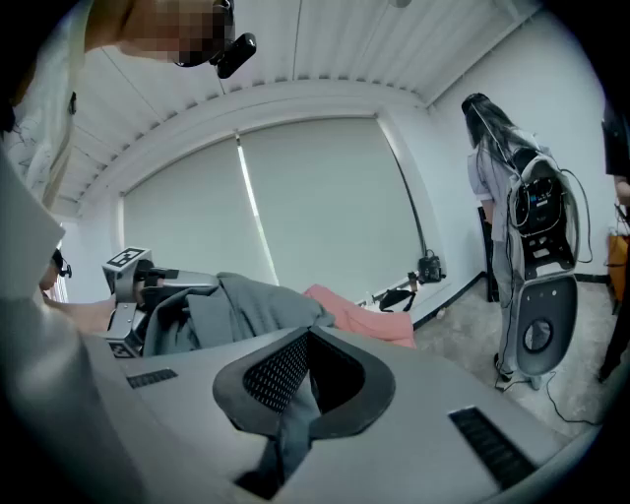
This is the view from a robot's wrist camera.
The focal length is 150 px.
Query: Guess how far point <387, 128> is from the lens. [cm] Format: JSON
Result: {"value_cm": 137.0}
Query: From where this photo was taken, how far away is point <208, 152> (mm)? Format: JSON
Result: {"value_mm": 1166}
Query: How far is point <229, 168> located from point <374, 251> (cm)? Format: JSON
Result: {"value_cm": 163.1}
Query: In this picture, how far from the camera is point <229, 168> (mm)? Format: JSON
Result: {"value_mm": 1205}
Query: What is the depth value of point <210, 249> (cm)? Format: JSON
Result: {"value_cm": 117.8}
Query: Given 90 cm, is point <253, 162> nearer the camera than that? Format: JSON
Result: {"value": false}
